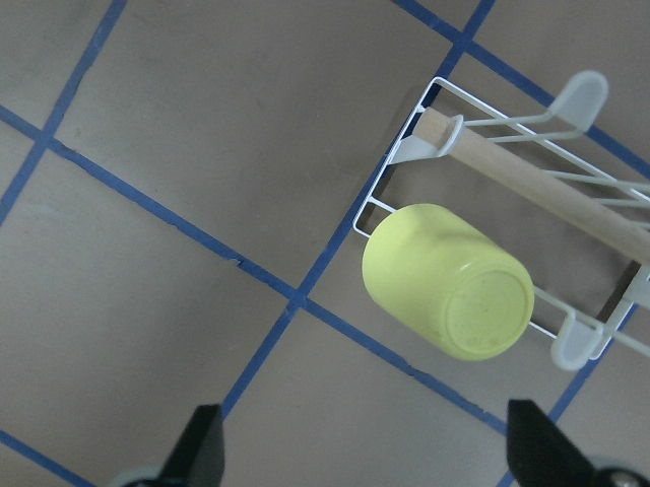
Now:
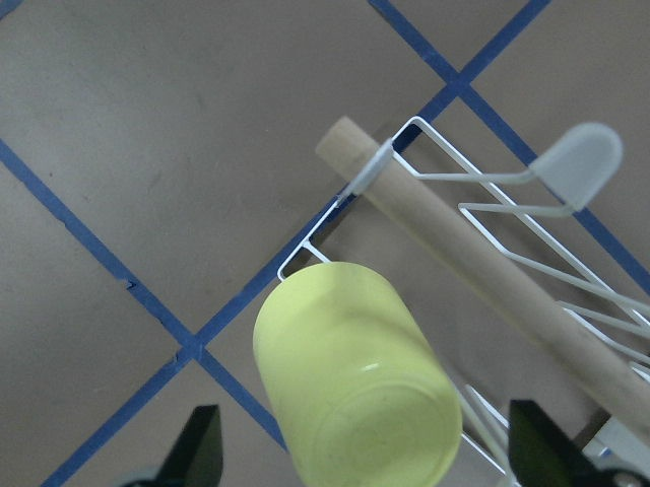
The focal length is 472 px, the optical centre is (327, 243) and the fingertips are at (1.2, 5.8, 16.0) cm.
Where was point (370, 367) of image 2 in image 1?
[470, 264]
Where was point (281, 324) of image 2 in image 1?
[390, 256]
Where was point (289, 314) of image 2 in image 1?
[394, 247]
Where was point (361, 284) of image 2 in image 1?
[437, 215]
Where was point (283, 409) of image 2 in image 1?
[417, 304]
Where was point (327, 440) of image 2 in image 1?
[453, 315]
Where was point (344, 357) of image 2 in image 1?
[450, 262]
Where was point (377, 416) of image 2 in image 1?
[481, 293]
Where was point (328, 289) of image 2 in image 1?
[417, 224]
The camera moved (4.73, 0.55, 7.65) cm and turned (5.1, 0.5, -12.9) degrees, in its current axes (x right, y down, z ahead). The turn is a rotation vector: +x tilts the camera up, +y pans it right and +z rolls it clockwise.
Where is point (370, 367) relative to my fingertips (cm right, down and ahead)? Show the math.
Same point in image 1: (470, 264)
Lens distortion: small
With the camera's turn undone = (470, 264) rotated by (-5.1, -0.5, 12.9) degrees = (454, 337)
Shift in x = 454 - 370 = 84 px
Pixels from centre = 454 - 327 = 127 px
Depth = (focal length · move right - pixels from centre · move ahead) / shift = (472 · 4.73 - 127 · 7.65) / 84 = (2232.56 - 971.55) / 84 = 1261.01 / 84 = 15.0 cm
Right of the camera = (x - centre x) · depth / focal length = (370 - 327) · 15.0 / 472 = 1.4 cm
Down from the camera = (y - centre y) · depth / focal length = (367 - 243) · 15.0 / 472 = 3.9 cm
From the fingertips = (right, down, depth) - fingertips = (1.4, 3.9, 15.0) - (1.2, 5.8, 16.0) = (0.2, -1.9, -1.0) cm
If I closed now, would that point be between the fingertips? no
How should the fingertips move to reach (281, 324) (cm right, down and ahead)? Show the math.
Same point in image 1: (390, 256)
Lens distortion: small
With the camera's turn undone = (390, 256) rotated by (-5.1, -0.5, 12.9) degrees = (377, 311)
Shift in x = 377 - 281 = 96 px
Pixels from centre = 377 - 327 = 50 px
Depth = (focal length · move right - pixels from centre · move ahead) / shift = (472 · 4.73 - 50 · 7.65) / 96 = (2232.56 - 382.5) / 96 = 1850.06 / 96 = 19.3 cm
Right of the camera = (x - centre x) · depth / focal length = (281 - 327) · 19.3 / 472 = -1.9 cm
Down from the camera = (y - centre y) · depth / focal length = (324 - 243) · 19.3 / 472 = 3.3 cm
From the fingertips = (right, down, depth) - fingertips = (-1.9, 3.3, 19.3) - (1.2, 5.8, 16.0) = (-3.1, -2.5, 3.3) cm
If I closed now, would that point be between the fingertips? no
